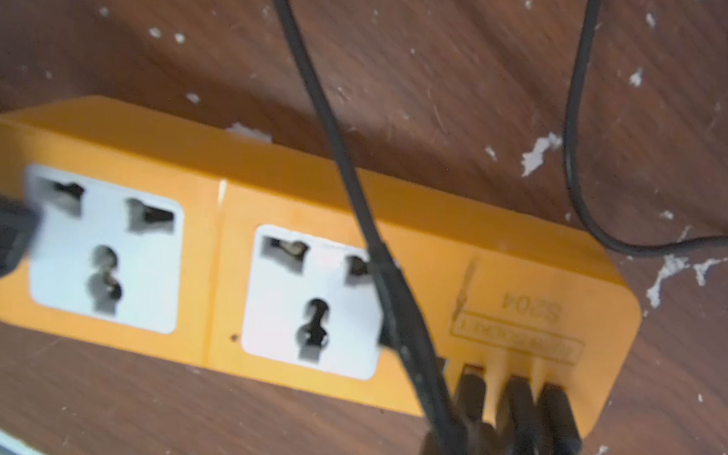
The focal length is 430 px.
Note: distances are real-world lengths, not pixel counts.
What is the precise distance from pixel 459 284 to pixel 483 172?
3.5cm

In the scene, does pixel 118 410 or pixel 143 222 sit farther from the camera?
pixel 118 410

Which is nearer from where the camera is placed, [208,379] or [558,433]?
[558,433]

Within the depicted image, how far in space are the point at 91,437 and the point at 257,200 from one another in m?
0.14

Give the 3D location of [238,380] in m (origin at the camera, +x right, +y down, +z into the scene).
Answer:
(-0.042, 0.049, 0.163)

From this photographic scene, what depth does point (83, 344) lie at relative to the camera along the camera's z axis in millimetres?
166

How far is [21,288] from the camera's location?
0.381ft

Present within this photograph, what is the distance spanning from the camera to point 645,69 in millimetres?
105

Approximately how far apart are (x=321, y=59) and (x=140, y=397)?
0.13 m

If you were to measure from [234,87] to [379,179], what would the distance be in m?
0.05

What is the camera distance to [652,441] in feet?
0.48

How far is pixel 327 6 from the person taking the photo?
0.11m

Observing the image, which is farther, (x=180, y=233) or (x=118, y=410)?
(x=118, y=410)

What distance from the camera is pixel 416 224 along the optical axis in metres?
0.10

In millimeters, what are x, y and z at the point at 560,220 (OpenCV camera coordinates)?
(59, -2, 122)

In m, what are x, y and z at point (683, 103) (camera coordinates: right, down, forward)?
(0.088, -0.032, 0.106)

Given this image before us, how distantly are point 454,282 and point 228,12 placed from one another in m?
0.09

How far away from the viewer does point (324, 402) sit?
0.531 feet

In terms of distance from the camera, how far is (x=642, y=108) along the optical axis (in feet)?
0.35

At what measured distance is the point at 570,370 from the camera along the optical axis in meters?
0.11

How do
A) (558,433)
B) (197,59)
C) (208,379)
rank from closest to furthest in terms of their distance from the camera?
(558,433) → (197,59) → (208,379)

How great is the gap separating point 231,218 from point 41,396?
12.6 centimetres

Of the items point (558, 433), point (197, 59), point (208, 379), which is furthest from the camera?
point (208, 379)
